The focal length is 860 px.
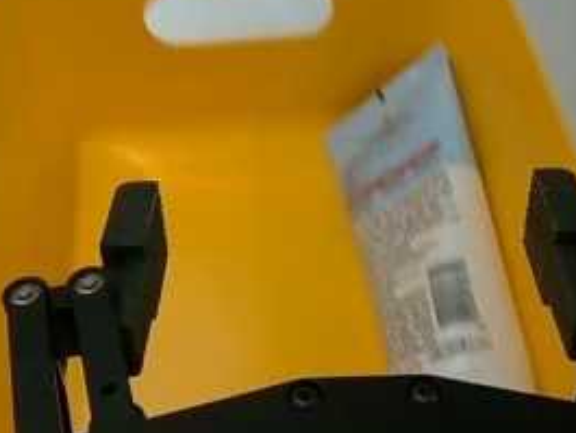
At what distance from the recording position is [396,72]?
1.281ft

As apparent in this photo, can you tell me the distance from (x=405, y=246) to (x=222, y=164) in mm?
108

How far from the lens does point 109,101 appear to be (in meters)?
0.385

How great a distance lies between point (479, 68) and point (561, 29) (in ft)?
0.391

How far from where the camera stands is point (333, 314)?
0.365 m

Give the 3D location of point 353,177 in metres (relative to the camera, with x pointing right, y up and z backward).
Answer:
(0.030, 0.018, -0.392)

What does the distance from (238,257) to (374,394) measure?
258 millimetres

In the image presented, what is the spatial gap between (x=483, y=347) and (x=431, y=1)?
0.482 ft

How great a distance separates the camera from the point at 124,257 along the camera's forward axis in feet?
0.534

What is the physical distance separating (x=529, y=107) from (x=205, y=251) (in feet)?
0.510

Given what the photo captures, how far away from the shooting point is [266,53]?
0.376 metres

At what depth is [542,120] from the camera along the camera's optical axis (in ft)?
0.951

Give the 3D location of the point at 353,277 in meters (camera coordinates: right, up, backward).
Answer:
(0.028, -0.025, -0.376)

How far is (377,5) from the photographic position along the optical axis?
0.359 meters

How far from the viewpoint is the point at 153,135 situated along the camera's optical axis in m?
0.405

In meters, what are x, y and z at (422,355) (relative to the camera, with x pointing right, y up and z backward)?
(0.049, -0.049, -0.313)

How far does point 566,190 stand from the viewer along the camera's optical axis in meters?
0.169
